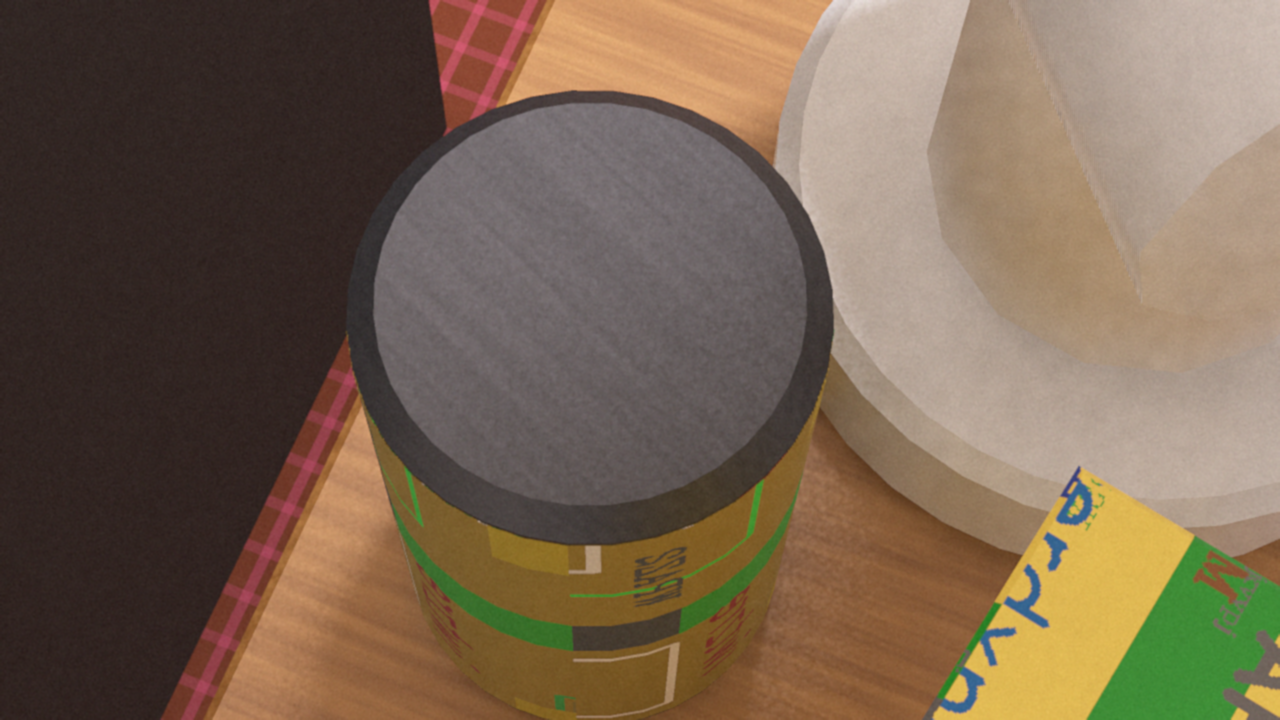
### Compute the depth of the point at (181, 628) in camera coordinates. (in m) Tell me briefly.
Depth: 1.207 m.

### In this picture, how far from the camera is the can at (591, 394)? (in m) Tell me briefly.
About 0.322 m.

### Find the distance between the point at (419, 401) and the camera. (in m) Answer in a sentence.
Its depth is about 0.321 m.

### what depth is the point at (549, 714) at
(in m) Answer in a sentence.
It's about 0.421 m away.

### What is the depth value of the point at (1273, 466)? (in m) Answer in a sentence.
The depth is 0.411 m.

### How far away does the point at (708, 382) sit from the point where this was shot? (in m) Tell me briefly.
0.323 m from the camera.

### How far is the point at (802, 134) from where the picture was taken? (in m) Tell me briefly.
Depth: 0.432 m.

